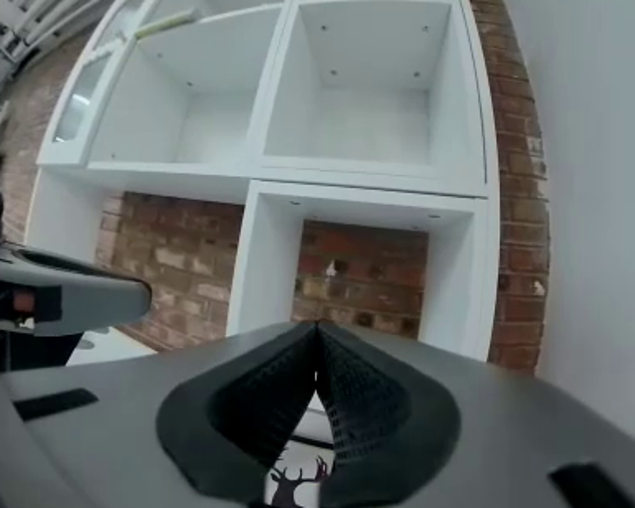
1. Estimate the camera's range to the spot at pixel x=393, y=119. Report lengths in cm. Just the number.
46.4
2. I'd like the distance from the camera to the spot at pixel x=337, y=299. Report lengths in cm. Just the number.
56.0
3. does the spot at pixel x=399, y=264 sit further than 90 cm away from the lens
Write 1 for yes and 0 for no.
0
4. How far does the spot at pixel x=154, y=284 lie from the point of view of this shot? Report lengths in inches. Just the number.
26.5
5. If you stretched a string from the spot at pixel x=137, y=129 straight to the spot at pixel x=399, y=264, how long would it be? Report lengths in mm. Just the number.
641
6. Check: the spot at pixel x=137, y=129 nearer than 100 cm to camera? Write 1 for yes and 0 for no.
1
